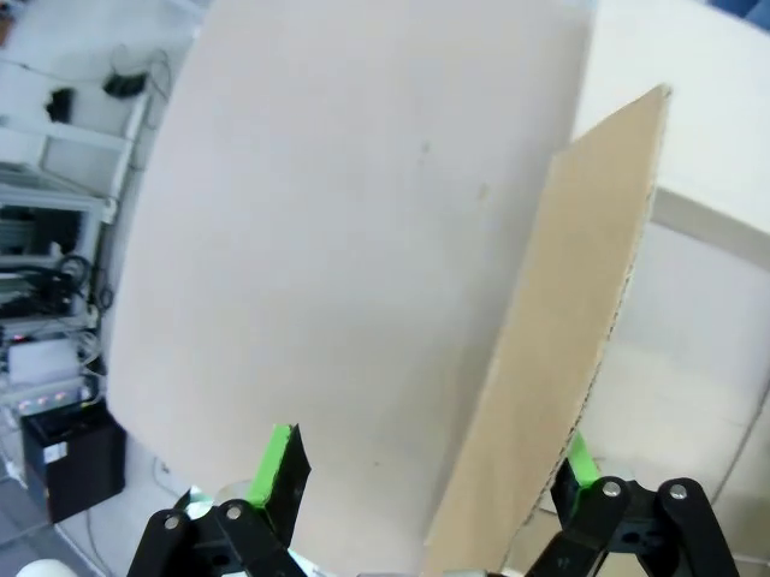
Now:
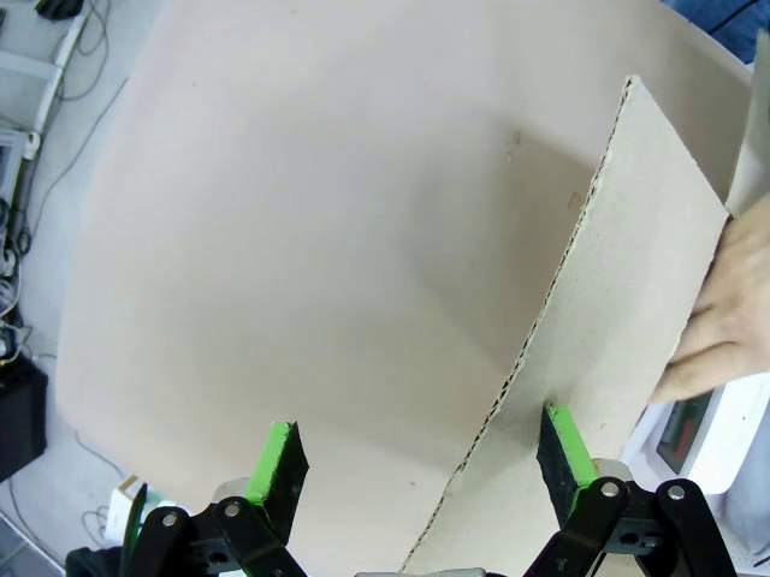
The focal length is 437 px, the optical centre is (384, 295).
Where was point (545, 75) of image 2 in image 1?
[447, 91]
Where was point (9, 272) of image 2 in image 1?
[92, 324]
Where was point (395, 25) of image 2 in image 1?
[329, 79]
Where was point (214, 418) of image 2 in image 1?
[218, 406]
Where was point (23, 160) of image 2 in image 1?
[102, 224]
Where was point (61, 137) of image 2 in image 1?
[137, 203]
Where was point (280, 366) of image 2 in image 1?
[263, 357]
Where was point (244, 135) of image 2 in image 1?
[232, 179]
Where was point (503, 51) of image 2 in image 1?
[411, 80]
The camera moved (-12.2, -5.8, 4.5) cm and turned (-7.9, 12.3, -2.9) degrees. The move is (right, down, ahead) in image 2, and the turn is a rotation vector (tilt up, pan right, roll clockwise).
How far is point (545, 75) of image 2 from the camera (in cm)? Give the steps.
Match in image 1: (447, 91)
Lens distortion: too large to triangulate
Depth by eye ≈ 26.7 cm
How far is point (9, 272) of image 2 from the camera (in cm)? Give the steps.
Match in image 1: (92, 324)
Lens distortion: too large to triangulate
Depth by eye ≈ 127.3 cm
